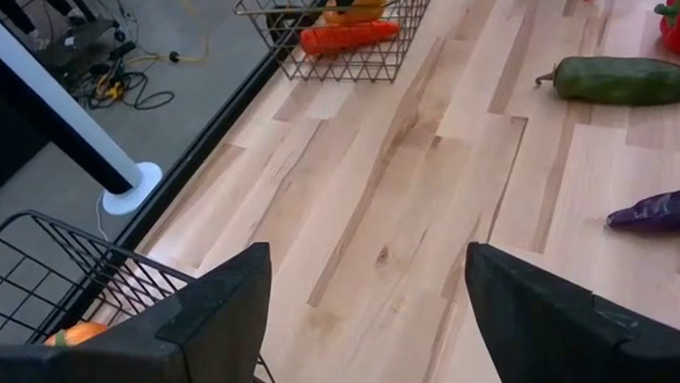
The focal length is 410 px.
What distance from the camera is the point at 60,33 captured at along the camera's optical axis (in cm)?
299.7

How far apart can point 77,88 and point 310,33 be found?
268.4 cm

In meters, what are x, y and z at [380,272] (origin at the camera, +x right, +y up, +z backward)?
(0.036, -0.072, -0.369)

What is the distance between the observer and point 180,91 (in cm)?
228.5

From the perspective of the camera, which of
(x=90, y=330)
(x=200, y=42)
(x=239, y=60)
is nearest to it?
(x=90, y=330)

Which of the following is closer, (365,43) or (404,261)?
(404,261)

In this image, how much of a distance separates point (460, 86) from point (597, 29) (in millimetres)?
175

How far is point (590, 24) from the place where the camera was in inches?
19.32

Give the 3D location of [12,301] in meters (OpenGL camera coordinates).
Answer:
(-1.346, -0.449, -1.643)

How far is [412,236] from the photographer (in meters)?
0.382

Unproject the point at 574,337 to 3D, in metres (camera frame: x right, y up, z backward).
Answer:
(0.038, -0.023, -0.066)

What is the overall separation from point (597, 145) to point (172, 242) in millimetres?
448

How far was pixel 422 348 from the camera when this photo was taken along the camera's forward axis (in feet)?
1.052

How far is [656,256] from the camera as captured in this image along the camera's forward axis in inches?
12.43

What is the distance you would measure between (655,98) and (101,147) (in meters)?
1.811

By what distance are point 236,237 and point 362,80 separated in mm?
263

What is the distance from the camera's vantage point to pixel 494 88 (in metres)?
0.469

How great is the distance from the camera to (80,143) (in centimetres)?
159.4

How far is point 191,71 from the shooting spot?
238.2 cm

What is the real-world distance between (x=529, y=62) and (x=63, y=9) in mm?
3581

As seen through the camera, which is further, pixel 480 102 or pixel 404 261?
pixel 480 102

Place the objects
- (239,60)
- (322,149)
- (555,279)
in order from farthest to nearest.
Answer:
(239,60) → (322,149) → (555,279)
